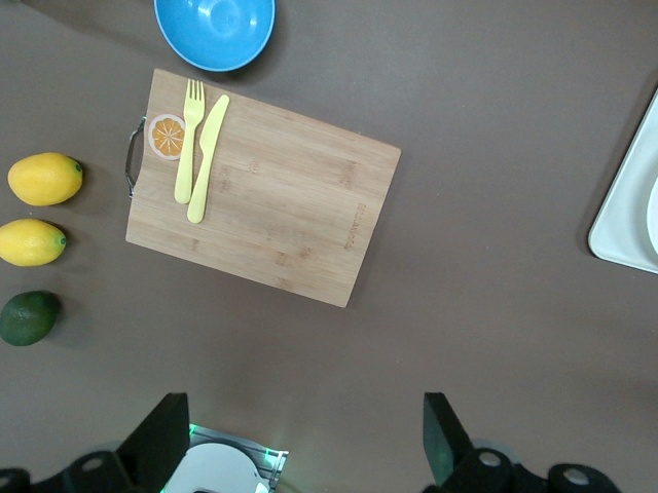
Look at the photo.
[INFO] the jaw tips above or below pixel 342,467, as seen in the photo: Above
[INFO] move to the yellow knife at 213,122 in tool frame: Left: 144 mm / up: 196 mm / forward: 365 mm
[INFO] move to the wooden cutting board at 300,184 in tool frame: Left: 33 mm / up: 119 mm / forward: 383 mm
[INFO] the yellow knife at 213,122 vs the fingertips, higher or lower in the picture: Higher
